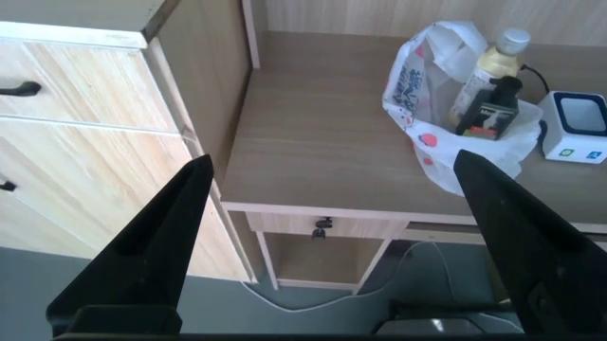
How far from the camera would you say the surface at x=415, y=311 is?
Looks like 1.081 m.
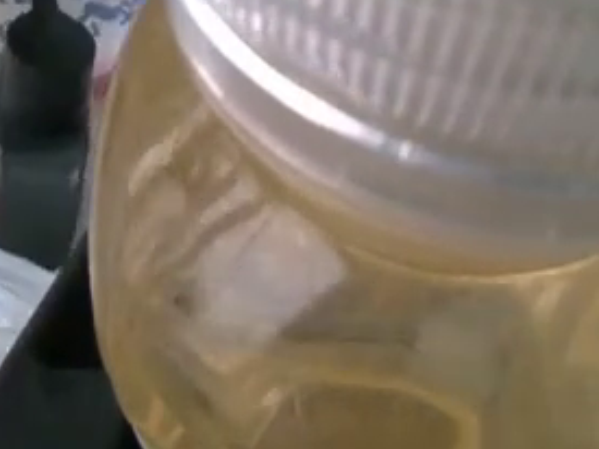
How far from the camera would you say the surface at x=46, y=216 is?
Looks like 0.270 m.
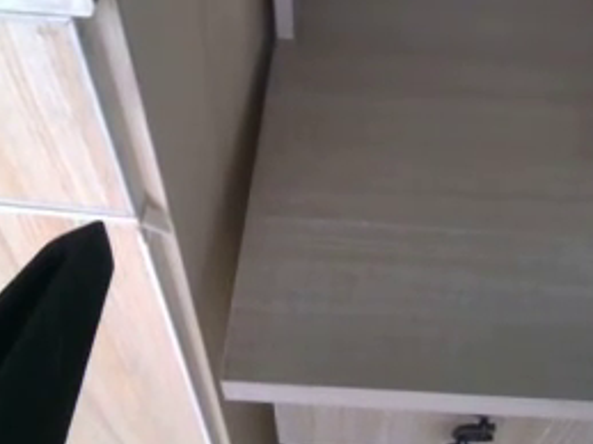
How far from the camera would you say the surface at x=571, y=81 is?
Looks like 0.644 m.
